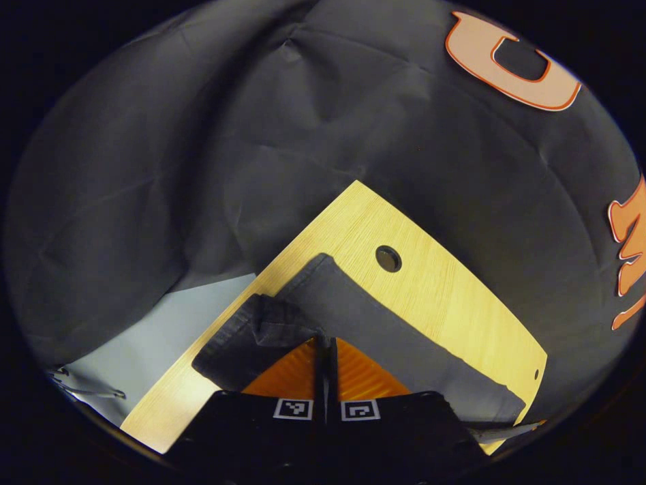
Input: please estimate depth for the spot at pixel (476, 222)
Output: About 15.7 in from the camera.
Input: Which sits in front relative to the camera, the spot at pixel (197, 147) or the spot at pixel (275, 174)?
Output: The spot at pixel (197, 147) is in front.
Input: Depth reading at the spot at pixel (193, 174)?
Output: About 18.5 in.
Input: From where the camera stands, is the spot at pixel (310, 393) or the spot at pixel (222, 133) closer?
Output: The spot at pixel (310, 393) is closer to the camera.
Input: Between the spot at pixel (476, 222) and the spot at pixel (222, 133), how far is it?
Output: That's roughly 25.1 in.
Input: For this image, determine the depth of the spot at pixel (422, 152).
Output: Roughly 15.6 in from the viewpoint.
Input: how far away is the spot at pixel (197, 147) from the spot at pixel (422, 152)
Output: Roughly 19.9 in in a straight line.
